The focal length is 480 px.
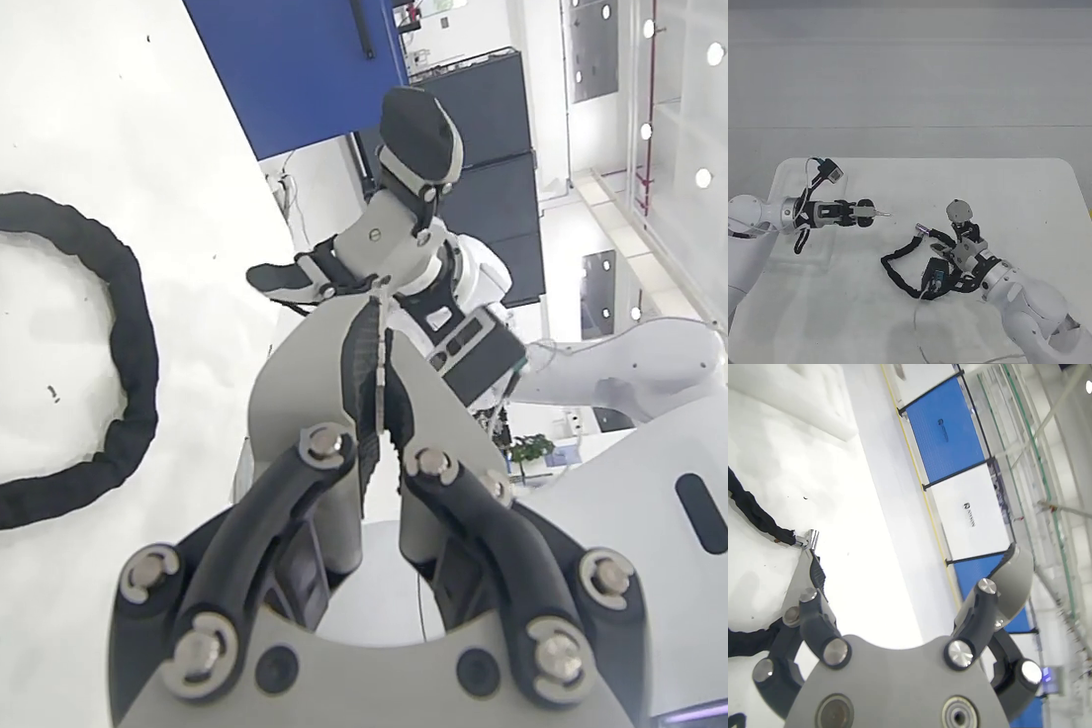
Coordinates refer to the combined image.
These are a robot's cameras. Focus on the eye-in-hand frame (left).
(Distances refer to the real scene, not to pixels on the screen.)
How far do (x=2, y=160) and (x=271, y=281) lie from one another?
201 millimetres

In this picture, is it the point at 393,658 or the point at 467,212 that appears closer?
the point at 393,658

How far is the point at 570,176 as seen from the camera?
6.39 meters

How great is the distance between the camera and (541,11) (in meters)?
5.15

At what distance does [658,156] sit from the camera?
18.969ft

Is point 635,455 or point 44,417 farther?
point 635,455

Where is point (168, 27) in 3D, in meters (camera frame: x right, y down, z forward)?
(-0.227, -0.389, 0.519)

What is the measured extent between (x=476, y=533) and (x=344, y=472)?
2.6 cm

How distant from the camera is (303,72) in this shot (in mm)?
1003

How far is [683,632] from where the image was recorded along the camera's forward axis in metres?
0.35

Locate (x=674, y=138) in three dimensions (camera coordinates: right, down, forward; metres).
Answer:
(3.786, -2.750, 5.366)

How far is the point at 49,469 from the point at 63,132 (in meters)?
0.25

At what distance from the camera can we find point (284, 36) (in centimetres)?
97.0

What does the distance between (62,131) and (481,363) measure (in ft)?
1.17

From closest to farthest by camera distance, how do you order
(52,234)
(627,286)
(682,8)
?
(52,234) < (682,8) < (627,286)

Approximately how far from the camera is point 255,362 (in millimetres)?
580

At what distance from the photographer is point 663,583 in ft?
1.21
